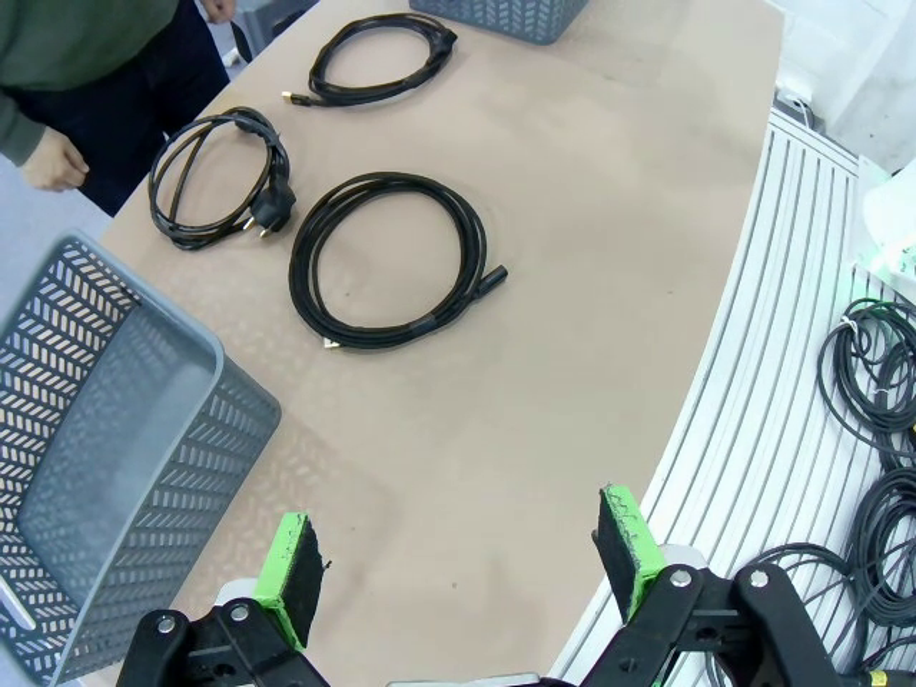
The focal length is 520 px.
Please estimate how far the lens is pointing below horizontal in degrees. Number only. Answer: 71
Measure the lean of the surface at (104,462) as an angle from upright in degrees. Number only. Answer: 89
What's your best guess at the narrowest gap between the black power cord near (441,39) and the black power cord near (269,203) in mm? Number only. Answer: 35
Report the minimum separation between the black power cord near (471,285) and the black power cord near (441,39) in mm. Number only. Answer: 97
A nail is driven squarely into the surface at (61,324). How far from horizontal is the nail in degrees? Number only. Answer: 2
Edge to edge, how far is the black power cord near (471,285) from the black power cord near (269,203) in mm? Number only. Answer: 12
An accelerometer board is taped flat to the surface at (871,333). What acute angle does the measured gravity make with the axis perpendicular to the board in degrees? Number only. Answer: 5
